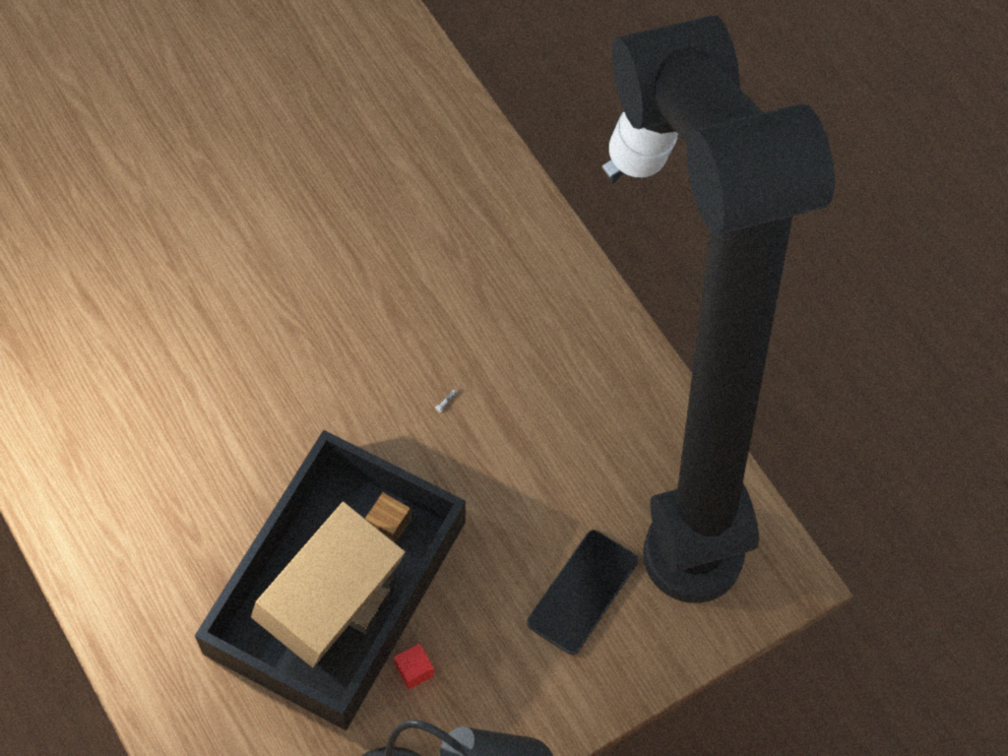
Along the viewing direction, how far away is the phone at (582, 592)? [m] Tell me briefly.

Approximately 2.19 meters.

If I'm looking through this camera, how far away is the box at (327, 584)? [m] Tell me briefly.

About 2.06 meters.

From the camera's viewpoint, is the cube at (413, 666) closer in than the spot at (483, 737)?

no

Estimate how far the cube at (413, 666) lies from the phone at (582, 592) in the physical scene. [m] Tell me briefly.

That's roughly 0.23 meters.

Which one is more distant from the lens: the spot at (390, 147) or the spot at (423, 652)? Tell me briefly.

The spot at (390, 147) is more distant.

3 meters — is the spot at (319, 479) closer than that to the camera?

yes

Report the depth value at the spot at (648, 728). [m] Tell me briefly.

The spot at (648, 728) sits about 2.94 meters away.

Is the spot at (624, 463) less than 6 meters from the camera?

yes

